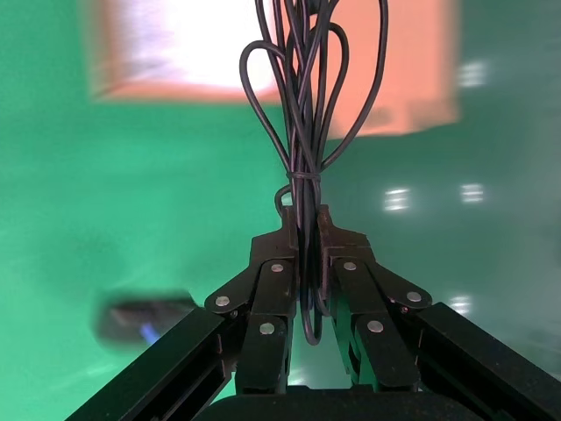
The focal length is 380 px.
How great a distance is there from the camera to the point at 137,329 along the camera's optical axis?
271mm

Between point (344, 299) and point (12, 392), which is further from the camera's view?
point (12, 392)

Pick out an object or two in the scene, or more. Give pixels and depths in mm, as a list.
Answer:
- mouse (143,321): 272 mm

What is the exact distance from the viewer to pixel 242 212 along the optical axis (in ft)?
0.96

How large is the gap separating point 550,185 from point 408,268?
0.762ft

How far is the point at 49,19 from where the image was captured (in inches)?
8.60

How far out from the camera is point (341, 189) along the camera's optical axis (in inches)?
13.03

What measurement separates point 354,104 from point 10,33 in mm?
235

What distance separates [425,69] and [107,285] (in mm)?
319

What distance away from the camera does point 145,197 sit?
0.26 meters

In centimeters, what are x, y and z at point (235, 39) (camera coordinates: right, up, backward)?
(-3.1, 12.0, -26.8)

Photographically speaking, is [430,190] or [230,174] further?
[430,190]

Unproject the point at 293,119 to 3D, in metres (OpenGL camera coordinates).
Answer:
(0.004, 0.031, -0.132)

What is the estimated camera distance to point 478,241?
0.43 metres

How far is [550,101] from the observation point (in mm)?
414

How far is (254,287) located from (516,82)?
405 millimetres

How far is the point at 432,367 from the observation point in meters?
0.09

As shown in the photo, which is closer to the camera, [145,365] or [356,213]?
[145,365]
